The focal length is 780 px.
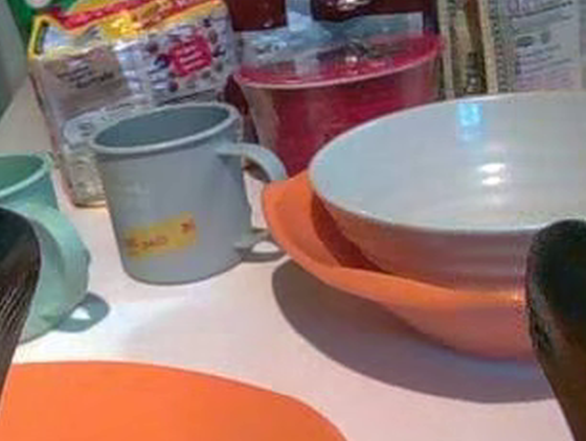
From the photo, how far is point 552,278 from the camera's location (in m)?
0.097

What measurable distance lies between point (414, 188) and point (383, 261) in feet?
0.261

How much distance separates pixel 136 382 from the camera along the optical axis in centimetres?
30.6

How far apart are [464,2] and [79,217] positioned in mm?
290

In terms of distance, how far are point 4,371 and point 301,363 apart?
246 millimetres

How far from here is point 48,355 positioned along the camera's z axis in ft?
1.186

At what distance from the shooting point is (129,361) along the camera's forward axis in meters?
0.350

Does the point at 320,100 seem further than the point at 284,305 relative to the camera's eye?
Yes

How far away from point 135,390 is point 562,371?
0.232 meters

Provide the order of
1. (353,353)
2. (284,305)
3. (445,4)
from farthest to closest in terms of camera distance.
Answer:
(445,4) → (284,305) → (353,353)

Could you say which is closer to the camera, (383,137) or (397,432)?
(397,432)

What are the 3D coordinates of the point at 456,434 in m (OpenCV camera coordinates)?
(0.055, 0.073, 0.276)

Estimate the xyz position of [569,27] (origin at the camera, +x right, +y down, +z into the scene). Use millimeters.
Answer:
(164, -115, 475)

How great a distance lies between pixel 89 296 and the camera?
41.4 cm

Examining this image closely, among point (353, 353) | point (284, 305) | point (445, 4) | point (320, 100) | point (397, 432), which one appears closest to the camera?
point (397, 432)

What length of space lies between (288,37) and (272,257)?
19.1cm

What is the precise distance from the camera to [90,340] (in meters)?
0.370

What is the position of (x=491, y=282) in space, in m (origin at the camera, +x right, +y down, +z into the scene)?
(0.065, 0.020, 0.269)

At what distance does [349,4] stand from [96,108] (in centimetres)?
18.6

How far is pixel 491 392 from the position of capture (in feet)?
0.963

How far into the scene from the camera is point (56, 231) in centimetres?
34.5

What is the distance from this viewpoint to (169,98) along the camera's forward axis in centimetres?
52.8

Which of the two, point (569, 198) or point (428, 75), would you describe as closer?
point (569, 198)
